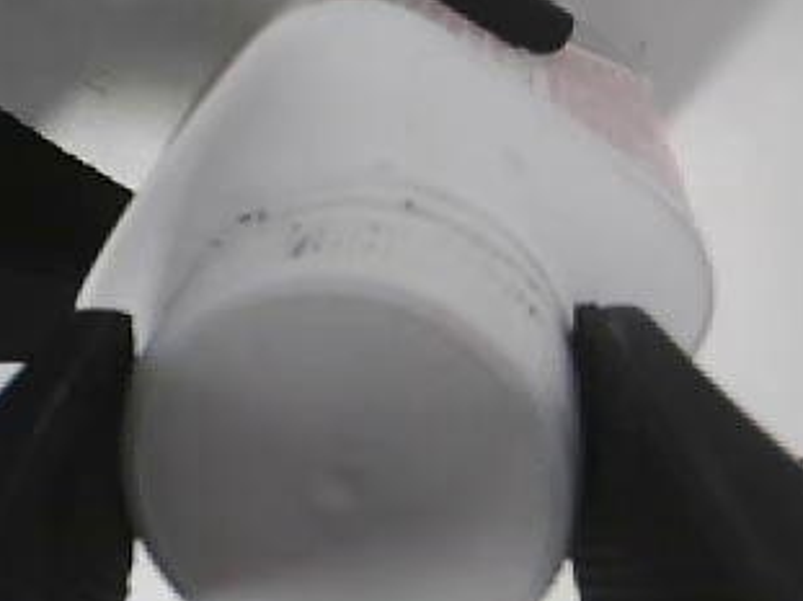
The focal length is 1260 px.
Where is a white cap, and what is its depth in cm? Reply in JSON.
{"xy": [355, 406], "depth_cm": 9.0}
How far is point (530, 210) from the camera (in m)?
0.112
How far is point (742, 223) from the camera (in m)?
0.214
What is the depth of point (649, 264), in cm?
11.3
